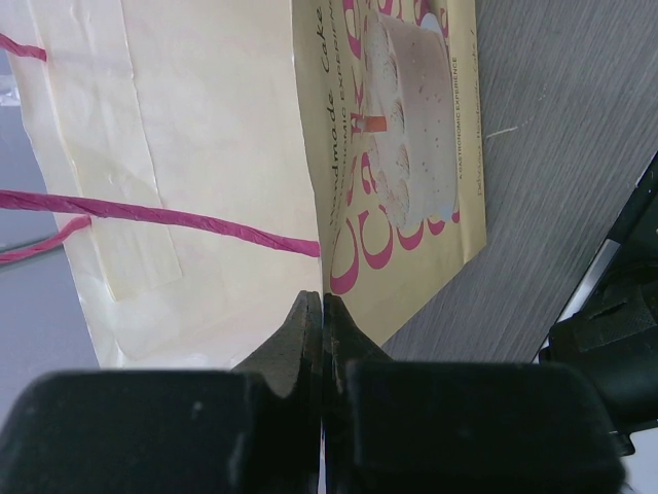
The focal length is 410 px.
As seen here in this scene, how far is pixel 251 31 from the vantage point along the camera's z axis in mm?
170

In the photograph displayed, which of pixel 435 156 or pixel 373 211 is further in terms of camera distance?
pixel 435 156

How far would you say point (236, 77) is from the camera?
17.9 cm

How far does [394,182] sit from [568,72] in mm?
231

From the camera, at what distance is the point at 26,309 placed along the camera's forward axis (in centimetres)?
57.4

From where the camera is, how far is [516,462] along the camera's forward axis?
0.029 metres

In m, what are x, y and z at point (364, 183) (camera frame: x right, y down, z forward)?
(0.010, -0.019, 0.120)

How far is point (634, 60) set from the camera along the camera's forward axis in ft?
0.853

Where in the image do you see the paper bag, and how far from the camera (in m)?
(206,154), 0.195 m

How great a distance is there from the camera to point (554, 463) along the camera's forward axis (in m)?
0.029

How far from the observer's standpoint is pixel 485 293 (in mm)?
369

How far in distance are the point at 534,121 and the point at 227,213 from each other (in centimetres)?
24.4

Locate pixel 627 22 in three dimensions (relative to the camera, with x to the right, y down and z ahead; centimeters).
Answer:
(19.0, -14.5, 25.6)

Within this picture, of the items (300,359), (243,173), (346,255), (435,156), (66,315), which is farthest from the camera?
(66,315)

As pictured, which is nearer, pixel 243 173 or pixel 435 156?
pixel 435 156

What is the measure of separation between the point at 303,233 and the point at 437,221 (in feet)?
0.187

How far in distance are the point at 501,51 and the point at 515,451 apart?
334mm

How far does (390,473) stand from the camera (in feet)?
0.095
